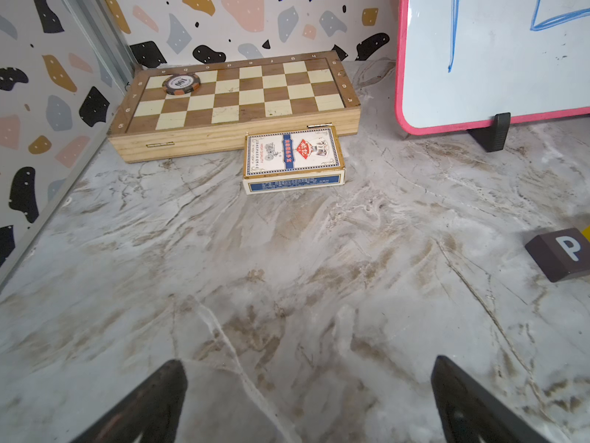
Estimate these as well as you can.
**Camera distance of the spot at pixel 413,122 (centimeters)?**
22.2

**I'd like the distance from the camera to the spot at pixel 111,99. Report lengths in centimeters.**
39.9

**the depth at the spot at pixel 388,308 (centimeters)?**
16.0

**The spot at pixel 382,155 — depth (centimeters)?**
24.1

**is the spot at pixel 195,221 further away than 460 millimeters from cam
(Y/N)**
N

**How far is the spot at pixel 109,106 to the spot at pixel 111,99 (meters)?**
0.013

